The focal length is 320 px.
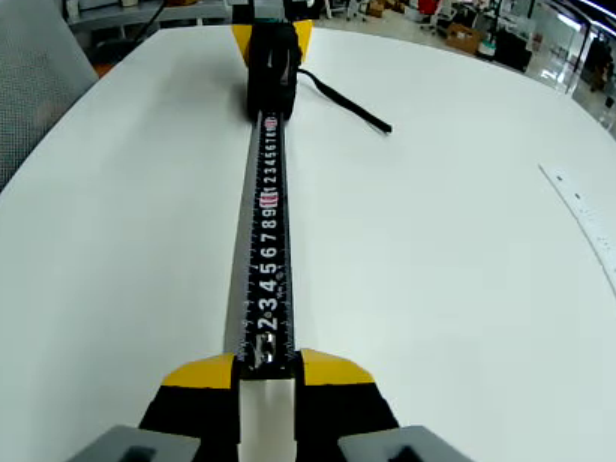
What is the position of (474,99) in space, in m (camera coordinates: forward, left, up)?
(0.428, -0.274, 0.201)

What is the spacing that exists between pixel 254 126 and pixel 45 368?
260 mm

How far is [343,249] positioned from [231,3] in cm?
27.1

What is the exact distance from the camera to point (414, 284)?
0.193 metres

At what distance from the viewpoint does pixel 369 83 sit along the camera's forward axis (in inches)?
15.49

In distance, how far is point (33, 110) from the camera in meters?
0.247

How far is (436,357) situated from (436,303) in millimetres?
36

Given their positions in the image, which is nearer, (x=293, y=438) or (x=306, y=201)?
(x=293, y=438)

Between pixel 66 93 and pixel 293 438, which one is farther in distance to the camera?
pixel 66 93

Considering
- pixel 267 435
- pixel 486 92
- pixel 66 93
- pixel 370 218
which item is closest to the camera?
pixel 267 435

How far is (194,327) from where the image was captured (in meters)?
0.155

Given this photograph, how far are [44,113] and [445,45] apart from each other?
16.246ft

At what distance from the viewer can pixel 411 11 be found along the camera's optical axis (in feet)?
14.002

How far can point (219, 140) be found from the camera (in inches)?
10.40

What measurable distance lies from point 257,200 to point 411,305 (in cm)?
11.5

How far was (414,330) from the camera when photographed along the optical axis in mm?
171

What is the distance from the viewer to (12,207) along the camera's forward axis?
7.00 inches

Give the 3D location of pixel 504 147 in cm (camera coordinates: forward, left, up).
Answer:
(33.7, -25.3, 9.8)

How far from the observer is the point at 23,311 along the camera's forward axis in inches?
5.20

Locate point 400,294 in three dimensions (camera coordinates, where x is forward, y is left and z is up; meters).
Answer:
(0.186, -0.057, -0.039)

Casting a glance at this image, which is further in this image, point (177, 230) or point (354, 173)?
point (354, 173)

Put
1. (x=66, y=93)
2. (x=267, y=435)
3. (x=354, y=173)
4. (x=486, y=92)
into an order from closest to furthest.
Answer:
(x=267, y=435) → (x=354, y=173) → (x=66, y=93) → (x=486, y=92)

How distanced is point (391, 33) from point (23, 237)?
4635 mm
